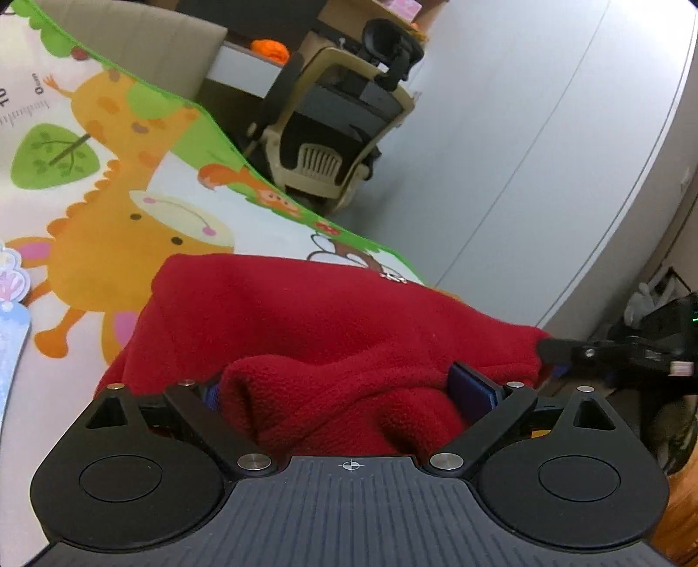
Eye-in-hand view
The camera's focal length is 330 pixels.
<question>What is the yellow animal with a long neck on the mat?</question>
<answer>It is a cartoon giraffe printed on the mat.</answer>
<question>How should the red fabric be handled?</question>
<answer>Grip a fold of it firmly and lift slowly so it doesn't slip or snag.</answer>
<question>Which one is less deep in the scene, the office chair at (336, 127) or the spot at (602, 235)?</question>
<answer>spot at (602, 235)</answer>
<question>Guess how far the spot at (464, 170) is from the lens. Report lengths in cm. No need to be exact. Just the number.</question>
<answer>110</answer>
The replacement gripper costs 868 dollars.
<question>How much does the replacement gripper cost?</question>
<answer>868 dollars</answer>
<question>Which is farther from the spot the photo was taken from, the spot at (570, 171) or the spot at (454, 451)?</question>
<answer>spot at (570, 171)</answer>
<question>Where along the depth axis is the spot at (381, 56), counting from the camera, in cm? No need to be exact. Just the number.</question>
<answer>86</answer>
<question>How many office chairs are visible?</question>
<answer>One</answer>
